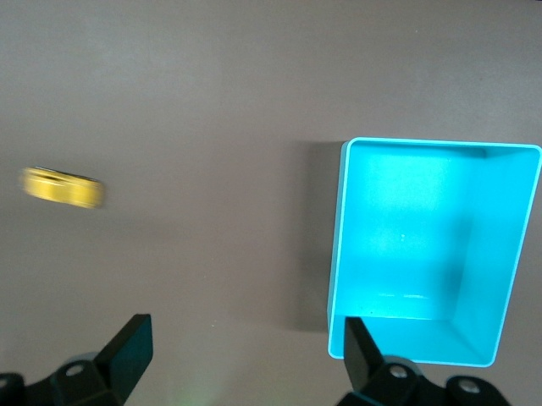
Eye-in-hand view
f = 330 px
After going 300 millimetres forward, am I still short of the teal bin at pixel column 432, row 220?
yes
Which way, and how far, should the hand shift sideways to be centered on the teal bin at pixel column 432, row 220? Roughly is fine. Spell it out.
right: two hundred sixty-eight millimetres
